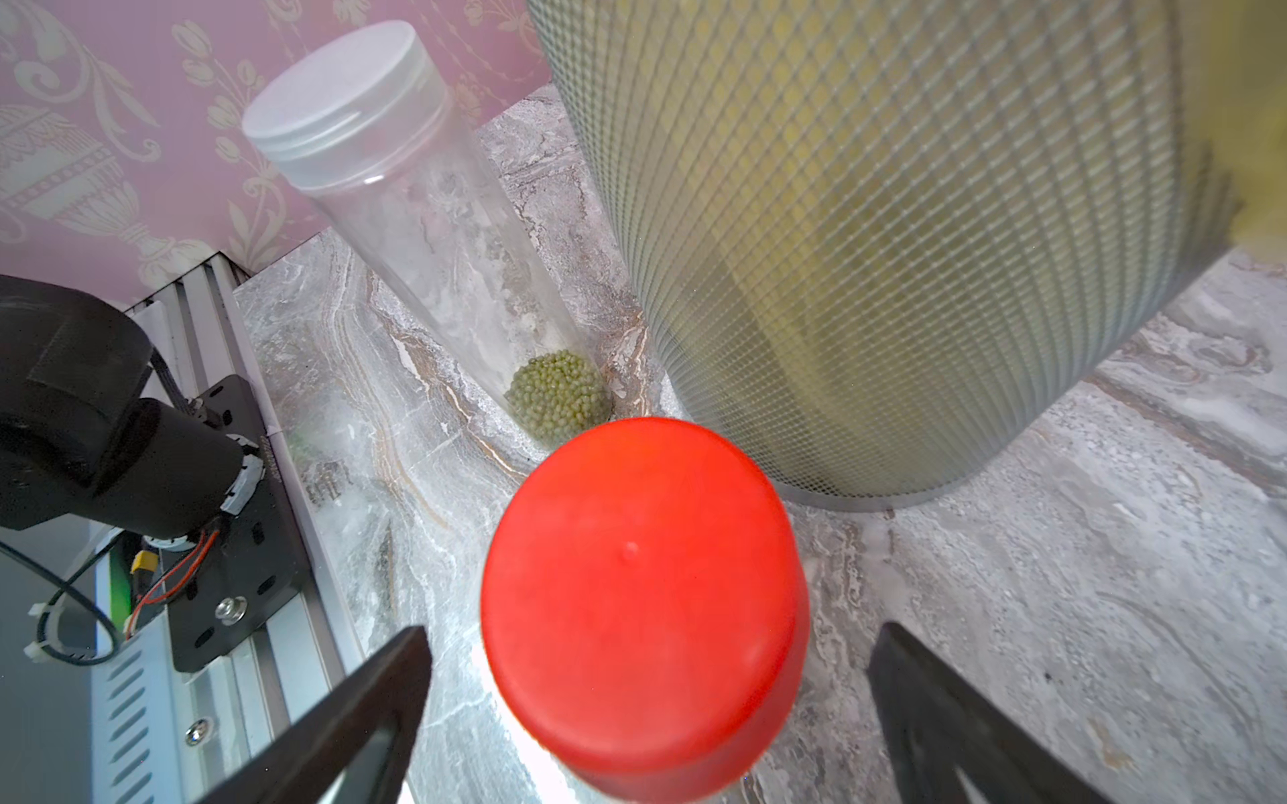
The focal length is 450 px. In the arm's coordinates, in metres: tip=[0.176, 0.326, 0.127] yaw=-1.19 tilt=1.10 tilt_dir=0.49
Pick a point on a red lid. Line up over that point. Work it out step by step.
Red lid: at (644, 577)
Where the gripper would land: (647, 651)
Gap right in the image ≈ 0.004 m
Gap up in the image ≈ 0.009 m
Image right, in the arm's axes = (cos(yaw), sin(yaw)) = (cos(-1.19), sin(-1.19)) = (0.372, -0.928)
Image up, in the arm's axes = (-sin(yaw), cos(yaw)) = (0.928, 0.372)
Move = gap right × image right + gap up × image up = 0.004 × (0.372, -0.928) + 0.009 × (0.928, 0.372) = (0.010, 0.000) m
Goal = tip + move = (0.176, 0.326) + (0.010, 0.000) = (0.186, 0.326) m
Distance to move = √(0.010² + 0.000²) = 0.010 m
Lined up before the move (within 0.02 m)? 0.010 < 0.02, so yes
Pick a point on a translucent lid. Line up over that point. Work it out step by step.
Translucent lid: at (349, 98)
Where the gripper would land: (647, 651)
Gap right in the image ≈ -0.068 m
Gap up in the image ≈ 0.115 m
Image right, in the arm's axes = (cos(yaw), sin(yaw)) = (cos(-1.19), sin(-1.19)) = (0.372, -0.928)
Image up, in the arm's axes = (-sin(yaw), cos(yaw)) = (0.928, 0.372)
Move = gap right × image right + gap up × image up = -0.068 × (0.372, -0.928) + 0.115 × (0.928, 0.372) = (0.081, 0.106) m
Goal = tip + move = (0.176, 0.326) + (0.081, 0.106) = (0.257, 0.432) m
Distance to move = √(0.081² + 0.106²) = 0.133 m
Lined up before the move (within 0.02 m)? 0.133 ≥ 0.02, so no
